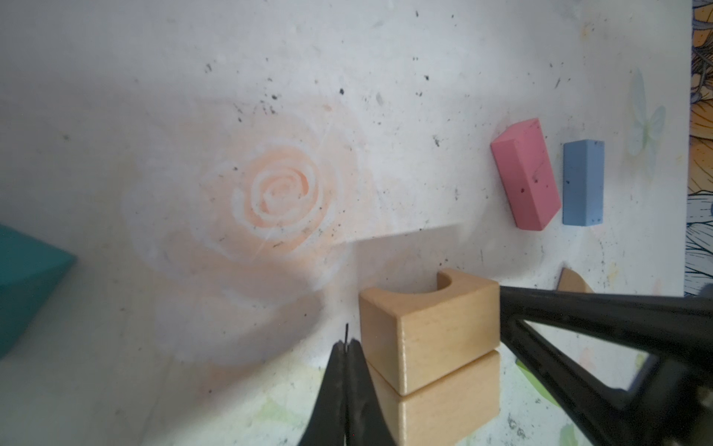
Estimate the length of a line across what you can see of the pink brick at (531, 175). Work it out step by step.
True size: about 3.2 cm
Edges: (503, 184), (552, 170)
Size in pixels = sqrt((552 - 503)^2 + (184 - 170)^2) = 51 px
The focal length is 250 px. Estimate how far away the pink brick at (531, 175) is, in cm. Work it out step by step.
Depth = focal length * true size / size in pixels = 250 * 3.2 / 51 = 15.7 cm
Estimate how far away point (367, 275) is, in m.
0.118
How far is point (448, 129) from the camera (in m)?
0.139
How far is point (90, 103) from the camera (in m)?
0.073
